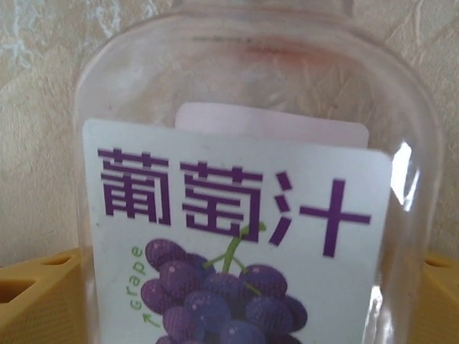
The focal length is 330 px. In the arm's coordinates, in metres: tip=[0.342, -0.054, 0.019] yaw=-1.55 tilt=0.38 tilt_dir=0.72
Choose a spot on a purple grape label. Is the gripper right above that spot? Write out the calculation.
Purple grape label: pixel (245, 221)
Going straight down, the gripper lands at: (245, 261)
Offset right in the image ≈ 0.008 m
Offset up in the image ≈ 0.027 m
Image right, in the arm's axes = (cos(yaw), sin(yaw)) = (cos(-1.55), sin(-1.55)) = (0.021, -1.000)
Image up, in the arm's axes = (-sin(yaw), cos(yaw)) = (1.000, 0.021)
Move = offset right * image right + offset up * image up = 0.008 * (0.021, -1.000) + 0.027 * (1.000, 0.021) = (0.027, -0.007) m
New position = tip + move = (0.342, -0.054) + (0.027, -0.007) = (0.369, -0.061) m
Length of the move = sqrt(0.027^2 + (-0.007)^2) = 0.028 m
Lined up (within 0.02 m)? 0.028 >= 0.02, so no
